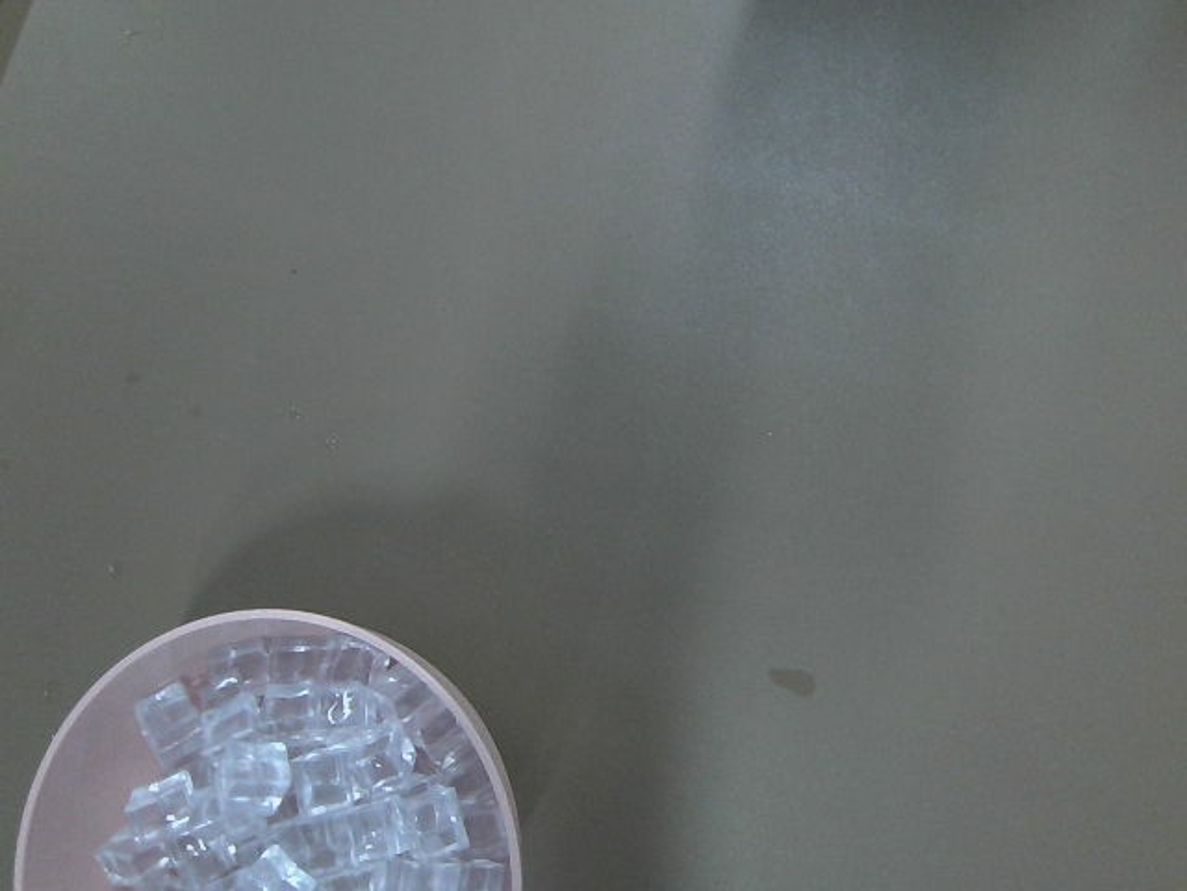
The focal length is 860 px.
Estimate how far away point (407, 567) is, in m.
0.426
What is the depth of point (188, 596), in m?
0.437
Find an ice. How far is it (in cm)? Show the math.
Position in the image: (253, 778)
Edge pixels: (215, 776), (289, 780)
Size in the image = sqrt((289 - 215)^2 + (780 - 776)^2) = 74 px
Actual size ≈ 3.1 cm
Distance = focal length * actual size / size in the image = 860 * 3.1 / 74 = 36.0 cm
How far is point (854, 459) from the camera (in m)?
0.407
